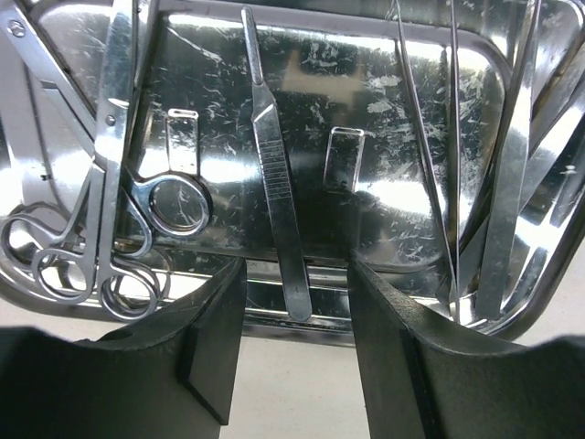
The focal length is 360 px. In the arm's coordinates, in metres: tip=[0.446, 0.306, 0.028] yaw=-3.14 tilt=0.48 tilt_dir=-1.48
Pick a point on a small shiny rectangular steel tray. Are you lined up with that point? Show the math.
Small shiny rectangular steel tray: pixel (332, 66)
Spot straight below the gripper: (296, 263)
Offset right in the image ≈ 0.012 m
Offset up in the image ≈ 0.077 m
Image right, in the arm's axes = (cos(yaw), sin(yaw)) = (cos(-3.14), sin(-3.14)) = (-1.000, -0.002)
Image up, in the arm's axes = (-sin(yaw), cos(yaw)) = (0.002, -1.000)
Move = offset right × image right + offset up × image up = 0.012 × (-1.000, -0.002) + 0.077 × (0.002, -1.000) = (-0.012, -0.077) m
Target = tip + move = (0.446, 0.306) + (-0.012, -0.077) = (0.434, 0.229) m
Distance to move = √((-0.012)² + (-0.077)²) = 0.078 m
Lined up (within 0.02 m)? 0.078 ≥ 0.02, so no
